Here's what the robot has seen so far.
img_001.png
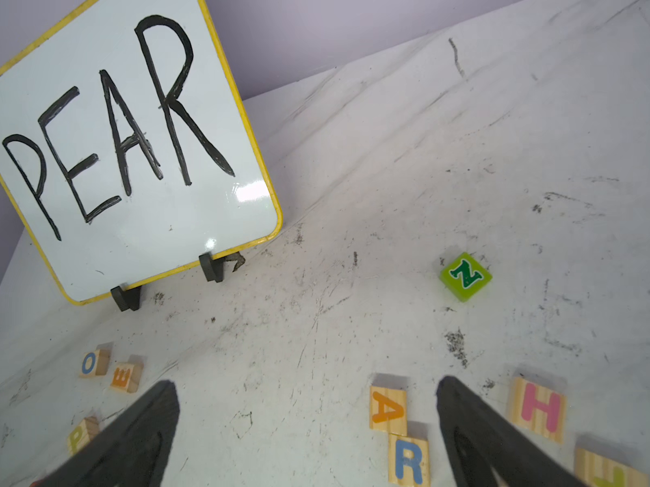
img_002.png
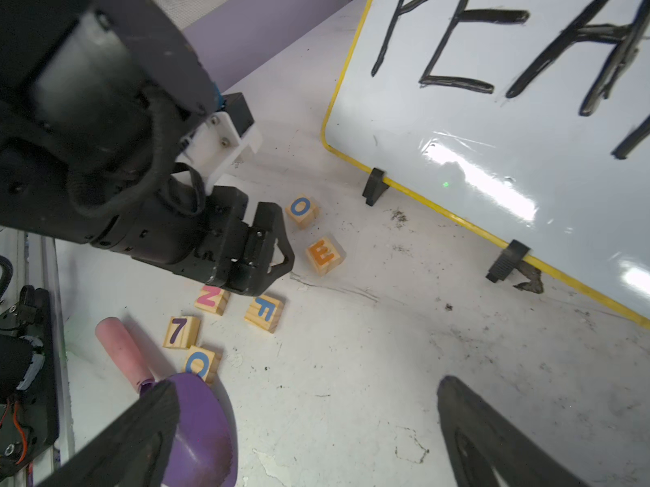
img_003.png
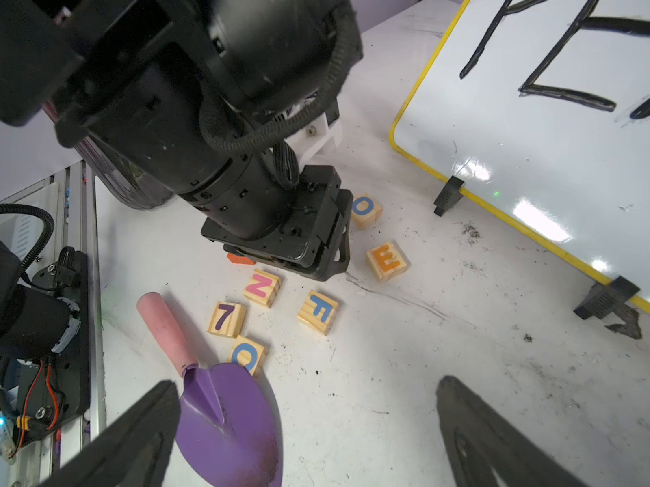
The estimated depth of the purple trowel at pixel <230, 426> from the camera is 21.4 cm.
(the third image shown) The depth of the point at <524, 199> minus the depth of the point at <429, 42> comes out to -20.8 cm.
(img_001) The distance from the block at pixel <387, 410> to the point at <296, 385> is 8.8 cm.
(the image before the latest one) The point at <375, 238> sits 30.2 cm from the camera.
